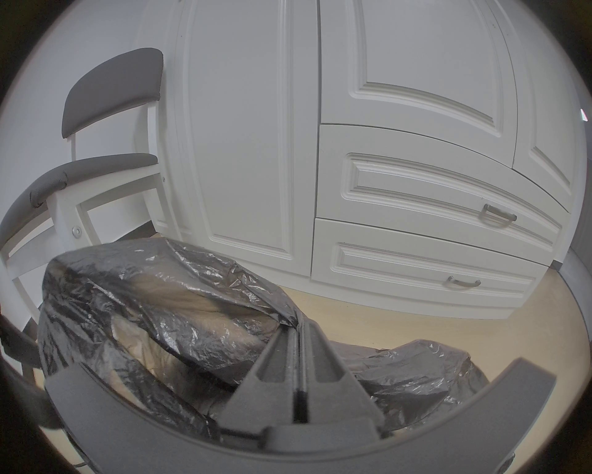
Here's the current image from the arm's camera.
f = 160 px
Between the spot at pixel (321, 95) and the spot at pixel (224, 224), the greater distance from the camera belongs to the spot at pixel (224, 224).
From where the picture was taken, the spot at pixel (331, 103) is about twenty-two centimetres away.
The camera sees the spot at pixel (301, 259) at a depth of forty-one centimetres.
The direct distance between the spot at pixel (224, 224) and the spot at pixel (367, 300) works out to forty-seven centimetres.
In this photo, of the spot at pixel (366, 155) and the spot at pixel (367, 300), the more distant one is the spot at pixel (367, 300).
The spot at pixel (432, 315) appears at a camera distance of thirty-seven centimetres.
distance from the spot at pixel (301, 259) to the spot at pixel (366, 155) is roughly twenty-eight centimetres
